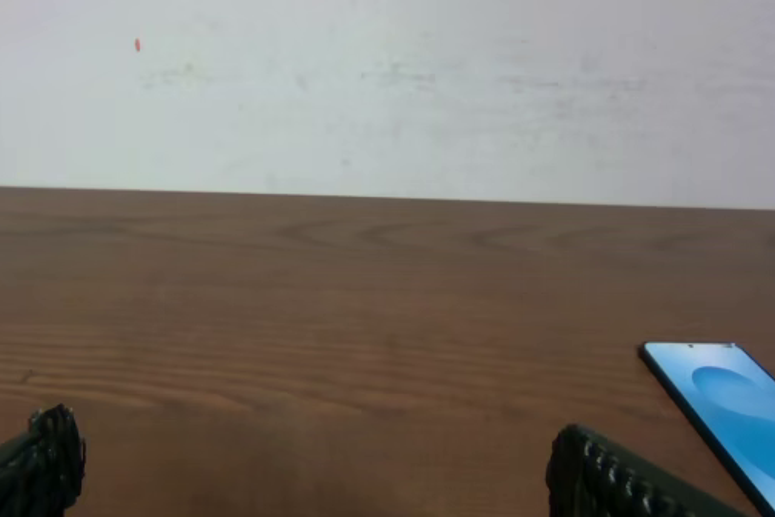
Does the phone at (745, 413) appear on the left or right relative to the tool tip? Should be right.
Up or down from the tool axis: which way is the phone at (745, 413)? It's down in the gripper's frame.
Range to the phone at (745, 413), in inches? Close to 12.4 inches.
